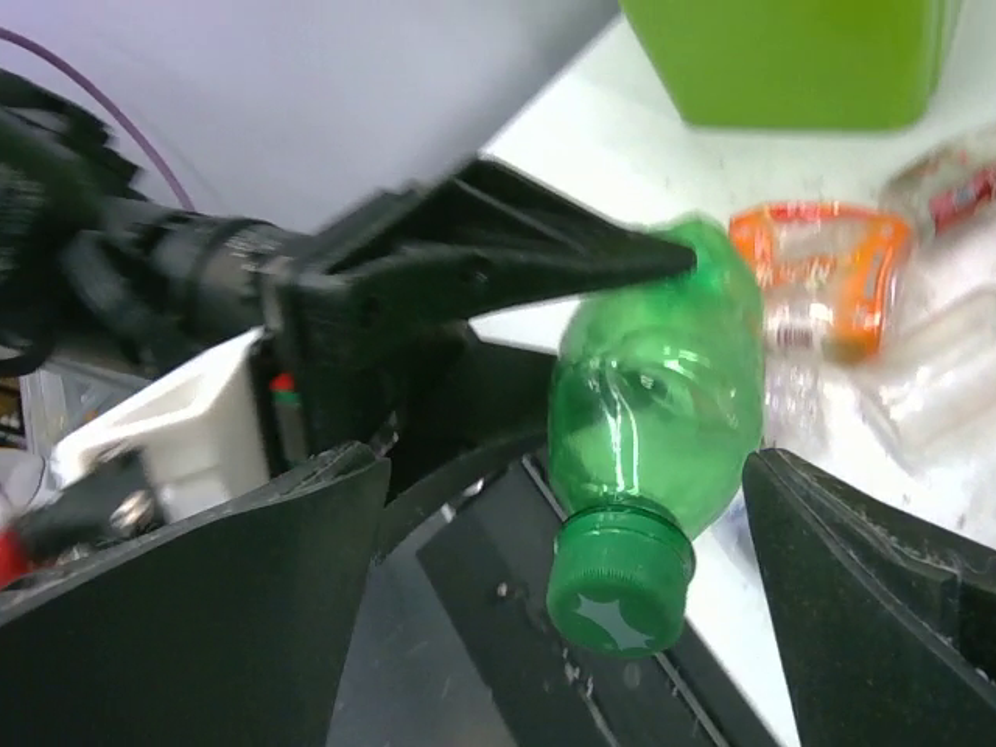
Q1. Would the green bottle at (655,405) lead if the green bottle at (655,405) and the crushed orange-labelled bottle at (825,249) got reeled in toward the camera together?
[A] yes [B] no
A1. [A]

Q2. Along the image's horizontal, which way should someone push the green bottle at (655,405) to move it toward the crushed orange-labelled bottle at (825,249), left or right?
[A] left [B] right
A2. [B]

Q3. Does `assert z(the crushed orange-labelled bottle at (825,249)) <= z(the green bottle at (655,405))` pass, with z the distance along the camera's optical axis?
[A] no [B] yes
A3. [A]

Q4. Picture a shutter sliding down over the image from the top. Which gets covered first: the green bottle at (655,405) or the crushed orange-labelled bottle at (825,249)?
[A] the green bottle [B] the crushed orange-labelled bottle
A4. [B]

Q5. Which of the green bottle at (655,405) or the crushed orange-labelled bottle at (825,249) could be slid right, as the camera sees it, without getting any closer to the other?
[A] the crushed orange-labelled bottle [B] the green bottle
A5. [A]

